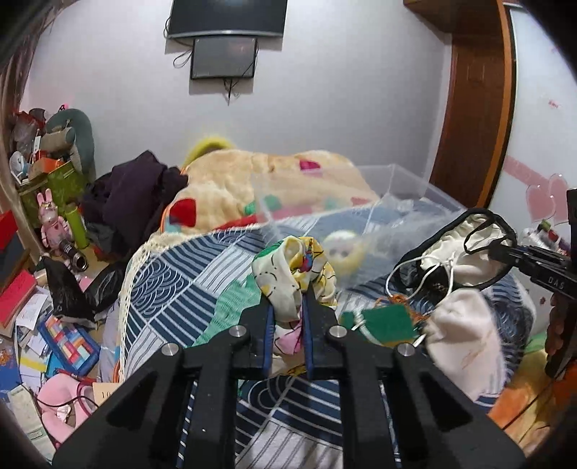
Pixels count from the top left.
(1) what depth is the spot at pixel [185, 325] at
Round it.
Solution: Around 19 centimeters.
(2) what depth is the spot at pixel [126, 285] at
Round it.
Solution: Around 24 centimeters.
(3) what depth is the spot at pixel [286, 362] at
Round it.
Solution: Around 10 centimeters.
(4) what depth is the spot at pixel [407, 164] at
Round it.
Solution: Around 195 centimeters.
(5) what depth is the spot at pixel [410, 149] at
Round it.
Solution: Around 185 centimeters.
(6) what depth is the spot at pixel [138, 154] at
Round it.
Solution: Around 119 centimeters.
